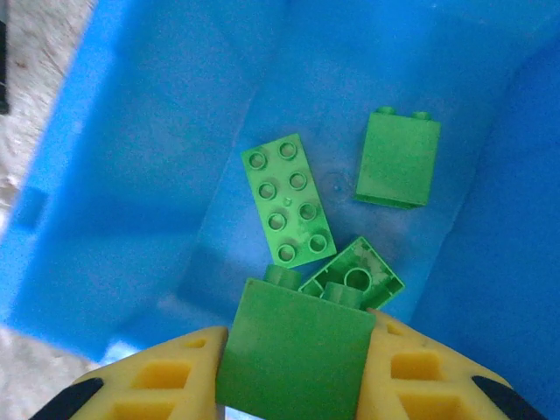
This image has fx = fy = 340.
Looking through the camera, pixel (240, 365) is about 7.6 cm away.
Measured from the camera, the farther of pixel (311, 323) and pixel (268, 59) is pixel (268, 59).
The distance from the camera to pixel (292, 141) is 17.1 cm.
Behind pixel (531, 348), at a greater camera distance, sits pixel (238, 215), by 10.2 cm.
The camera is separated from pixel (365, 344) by 7.5 cm.
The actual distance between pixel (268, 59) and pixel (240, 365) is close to 16.7 cm.
